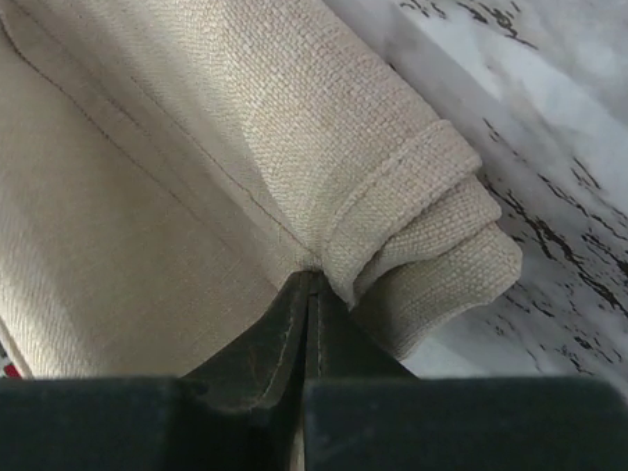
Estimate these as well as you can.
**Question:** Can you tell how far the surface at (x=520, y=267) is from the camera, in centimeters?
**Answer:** 10.2 centimeters.

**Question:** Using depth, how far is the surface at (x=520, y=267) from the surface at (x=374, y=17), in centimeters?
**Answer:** 5.3 centimeters.

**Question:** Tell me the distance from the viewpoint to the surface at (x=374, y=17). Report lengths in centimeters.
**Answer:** 9.4 centimeters.

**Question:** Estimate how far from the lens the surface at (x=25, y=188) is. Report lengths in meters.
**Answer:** 0.122 meters.

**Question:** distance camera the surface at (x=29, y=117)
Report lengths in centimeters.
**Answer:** 12.9 centimeters.

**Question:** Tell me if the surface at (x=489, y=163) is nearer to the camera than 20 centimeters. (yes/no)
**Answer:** Yes.

